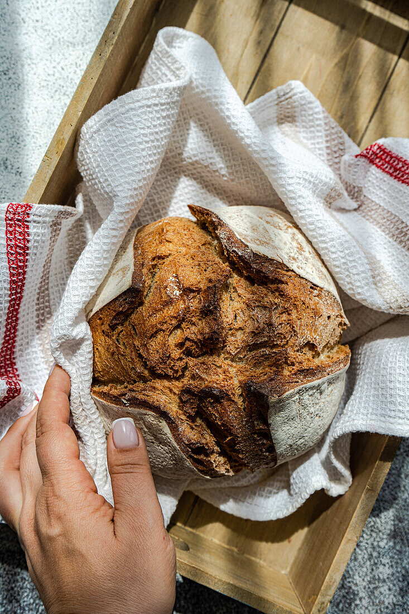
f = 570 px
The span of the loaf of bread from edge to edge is 18.0 centimetres.
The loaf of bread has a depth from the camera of 37.7 centimetres.
